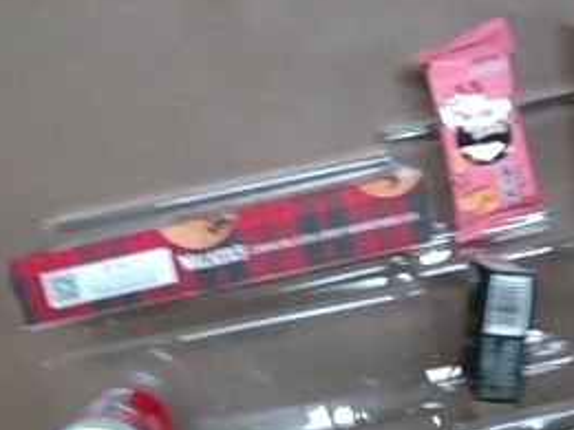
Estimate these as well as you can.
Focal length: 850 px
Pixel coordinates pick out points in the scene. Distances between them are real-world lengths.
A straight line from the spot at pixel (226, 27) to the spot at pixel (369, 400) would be 26.9 cm long.
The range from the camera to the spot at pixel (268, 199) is 57.8 cm.
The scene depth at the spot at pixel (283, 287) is 58.0 cm.
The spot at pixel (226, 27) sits 58.0 cm from the camera.
